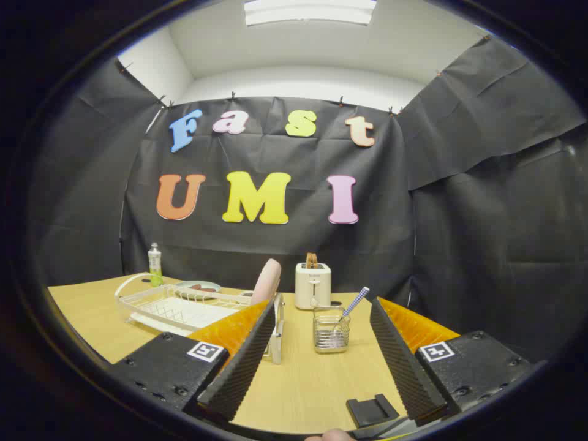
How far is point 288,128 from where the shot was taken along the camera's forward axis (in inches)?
43.95

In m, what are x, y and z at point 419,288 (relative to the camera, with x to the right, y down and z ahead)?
(0.654, 0.417, 0.833)

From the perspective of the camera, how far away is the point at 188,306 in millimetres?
499

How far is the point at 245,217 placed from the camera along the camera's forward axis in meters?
1.014

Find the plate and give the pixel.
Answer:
(266, 282)

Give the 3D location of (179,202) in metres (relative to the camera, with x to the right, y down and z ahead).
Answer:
(-0.670, -0.121, 0.994)

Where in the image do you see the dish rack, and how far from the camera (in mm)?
[173,307], 468 mm

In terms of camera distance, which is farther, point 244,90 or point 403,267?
point 244,90

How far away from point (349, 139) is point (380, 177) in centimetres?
34.6

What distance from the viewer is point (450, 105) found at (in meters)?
0.584

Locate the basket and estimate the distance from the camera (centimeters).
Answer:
(331, 331), 32.5 centimeters

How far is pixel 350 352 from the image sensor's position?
298mm

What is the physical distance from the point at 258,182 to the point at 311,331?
0.874 m

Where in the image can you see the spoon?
(354, 304)

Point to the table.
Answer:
(307, 386)

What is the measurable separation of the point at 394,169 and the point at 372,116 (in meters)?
0.526

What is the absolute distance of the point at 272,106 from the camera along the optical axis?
3.738ft

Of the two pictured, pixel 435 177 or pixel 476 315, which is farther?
pixel 435 177

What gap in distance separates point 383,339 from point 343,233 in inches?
36.95

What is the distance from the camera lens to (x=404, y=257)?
37.01 inches

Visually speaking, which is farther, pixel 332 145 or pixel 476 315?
pixel 332 145

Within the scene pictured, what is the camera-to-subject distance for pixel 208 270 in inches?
37.33
